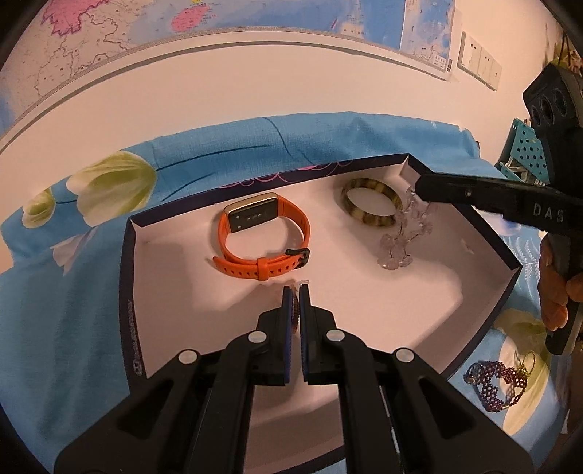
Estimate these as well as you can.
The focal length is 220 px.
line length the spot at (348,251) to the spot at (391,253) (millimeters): 37
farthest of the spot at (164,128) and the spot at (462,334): spot at (164,128)
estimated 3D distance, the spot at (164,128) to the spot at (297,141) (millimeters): 156
